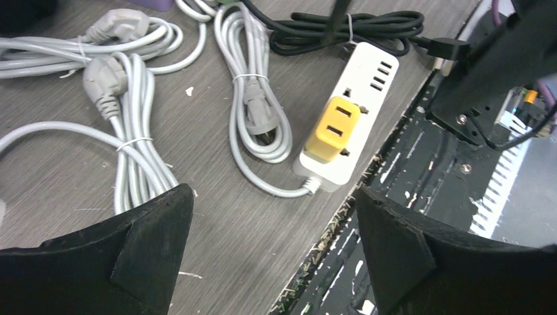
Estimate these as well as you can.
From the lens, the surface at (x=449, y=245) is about 7.0 cm away.
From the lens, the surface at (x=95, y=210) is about 24.4 cm away.
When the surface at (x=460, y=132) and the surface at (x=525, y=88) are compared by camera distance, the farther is the surface at (x=525, y=88).
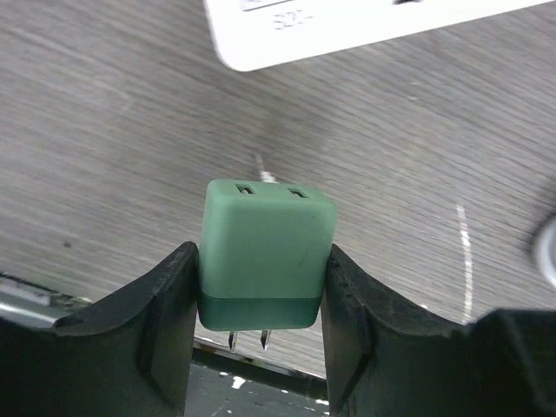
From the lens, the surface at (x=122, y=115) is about 16.4 cm away.
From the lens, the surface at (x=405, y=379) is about 6.2 cm away.
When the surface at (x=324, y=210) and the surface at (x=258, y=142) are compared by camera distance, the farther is the surface at (x=258, y=142).
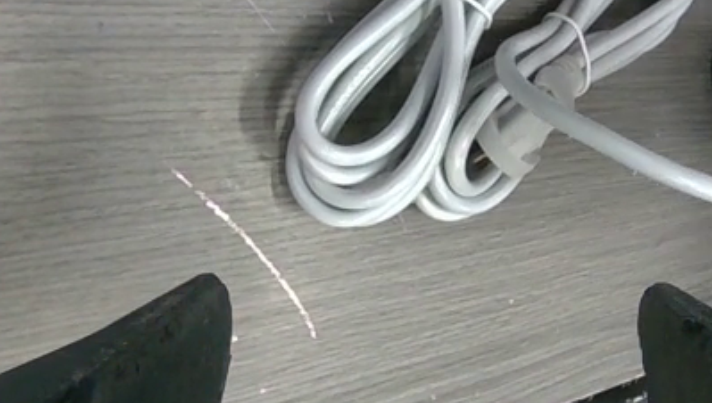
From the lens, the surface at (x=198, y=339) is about 13.4 cm away.
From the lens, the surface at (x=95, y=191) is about 23.6 cm away.
